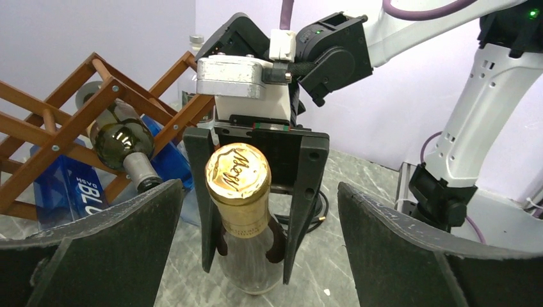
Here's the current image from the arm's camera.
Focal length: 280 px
The gap from the gripper tips to the wine rack at pixel 53,139 is around 32 cm.
To line up with the wine bottle at pixel 119,133, the gripper must shift left.
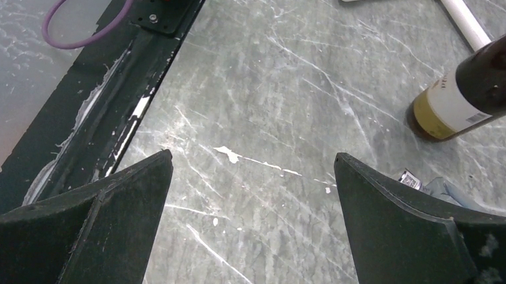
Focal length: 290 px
The gap from the gripper tips to the wine bottle at pixel 490,87 is around 28 cm.
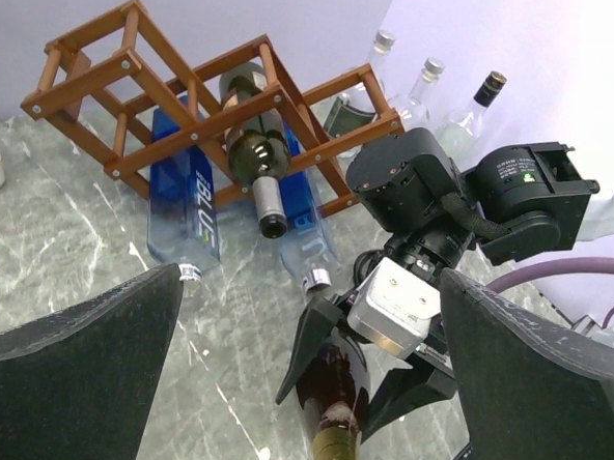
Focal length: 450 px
The gap from the gripper tips to the brown lattice rack at pixel 52,103 is around 42 cm.
